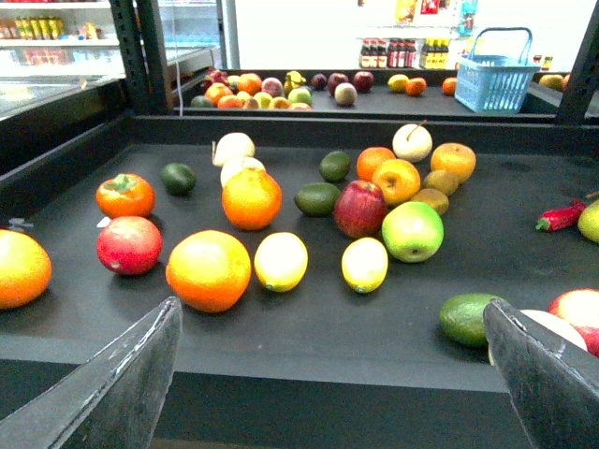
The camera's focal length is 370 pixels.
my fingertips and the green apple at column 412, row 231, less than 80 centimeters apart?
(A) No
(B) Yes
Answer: (B)
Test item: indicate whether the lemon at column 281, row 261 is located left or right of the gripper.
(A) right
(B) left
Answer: (B)
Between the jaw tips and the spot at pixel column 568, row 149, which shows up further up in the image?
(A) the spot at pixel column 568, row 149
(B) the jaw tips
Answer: (A)
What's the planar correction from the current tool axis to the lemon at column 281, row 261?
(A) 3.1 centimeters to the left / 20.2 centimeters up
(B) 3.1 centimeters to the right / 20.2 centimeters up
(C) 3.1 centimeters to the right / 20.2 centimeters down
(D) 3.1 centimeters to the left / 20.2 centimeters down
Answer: (D)
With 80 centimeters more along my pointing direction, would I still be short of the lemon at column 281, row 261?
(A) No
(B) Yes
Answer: (A)
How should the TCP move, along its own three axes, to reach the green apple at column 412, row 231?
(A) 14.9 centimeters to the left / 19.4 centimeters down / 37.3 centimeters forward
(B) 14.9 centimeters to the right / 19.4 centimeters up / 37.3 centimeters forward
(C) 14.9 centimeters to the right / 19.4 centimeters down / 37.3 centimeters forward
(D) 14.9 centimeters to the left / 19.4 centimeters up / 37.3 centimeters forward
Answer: (C)
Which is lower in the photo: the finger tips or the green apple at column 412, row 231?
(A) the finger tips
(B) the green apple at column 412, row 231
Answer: (A)
